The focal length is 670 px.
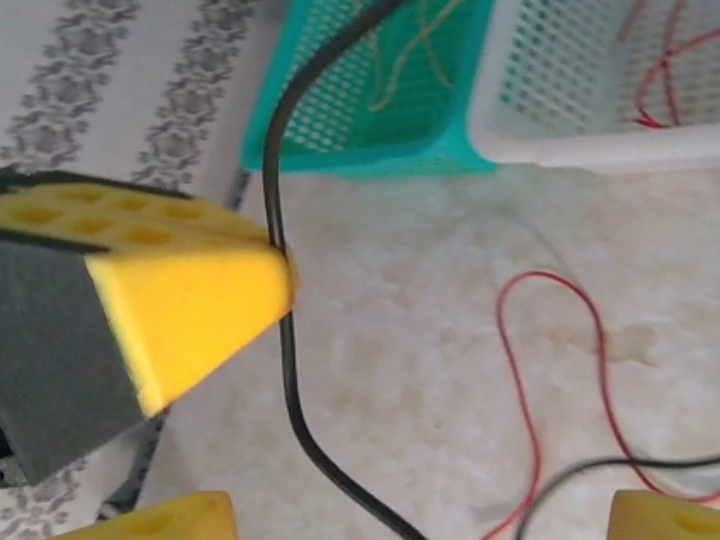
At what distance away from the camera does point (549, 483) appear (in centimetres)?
41.8

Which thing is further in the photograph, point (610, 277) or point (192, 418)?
point (192, 418)

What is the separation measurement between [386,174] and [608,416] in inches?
12.09

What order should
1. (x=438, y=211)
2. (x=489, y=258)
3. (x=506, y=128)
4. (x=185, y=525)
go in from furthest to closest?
(x=438, y=211)
(x=489, y=258)
(x=506, y=128)
(x=185, y=525)

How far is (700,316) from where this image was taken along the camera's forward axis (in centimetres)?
38.3

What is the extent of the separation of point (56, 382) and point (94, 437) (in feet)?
0.045

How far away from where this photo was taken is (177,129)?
83.7 cm

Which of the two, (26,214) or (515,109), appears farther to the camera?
(515,109)

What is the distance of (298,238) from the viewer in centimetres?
70.7

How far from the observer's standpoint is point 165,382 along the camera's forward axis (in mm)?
137

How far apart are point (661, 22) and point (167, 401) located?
0.460 meters

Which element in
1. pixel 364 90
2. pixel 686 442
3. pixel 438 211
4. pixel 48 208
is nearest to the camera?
pixel 48 208

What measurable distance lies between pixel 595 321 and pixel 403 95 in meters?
0.320

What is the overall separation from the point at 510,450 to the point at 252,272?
0.348 metres

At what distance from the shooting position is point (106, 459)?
80.4 centimetres

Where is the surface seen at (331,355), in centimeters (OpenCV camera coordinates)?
(-2.4, 7.7, 60.6)

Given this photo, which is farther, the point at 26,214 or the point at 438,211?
the point at 438,211

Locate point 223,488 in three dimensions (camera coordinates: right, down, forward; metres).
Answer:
(-0.130, 0.210, 0.653)

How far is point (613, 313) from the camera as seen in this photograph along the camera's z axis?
424 millimetres

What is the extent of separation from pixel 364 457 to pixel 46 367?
1.398 feet

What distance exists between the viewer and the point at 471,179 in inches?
21.95

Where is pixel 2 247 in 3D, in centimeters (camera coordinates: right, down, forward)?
(-6.6, -0.4, 13.0)

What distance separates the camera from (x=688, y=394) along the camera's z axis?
1.224 ft
